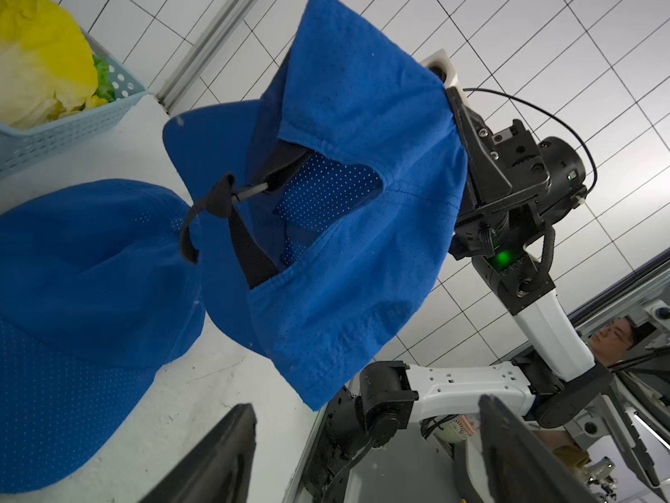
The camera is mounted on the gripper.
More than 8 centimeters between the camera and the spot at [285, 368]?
yes
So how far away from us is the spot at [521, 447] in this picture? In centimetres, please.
6.6
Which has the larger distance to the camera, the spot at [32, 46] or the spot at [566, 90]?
spot at [566, 90]
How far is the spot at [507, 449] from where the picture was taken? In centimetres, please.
7.2
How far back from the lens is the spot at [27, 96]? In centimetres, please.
30.9
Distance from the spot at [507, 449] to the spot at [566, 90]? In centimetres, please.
72.6
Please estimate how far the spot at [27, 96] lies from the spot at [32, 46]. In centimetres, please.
5.5
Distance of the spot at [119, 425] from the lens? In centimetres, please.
25.6
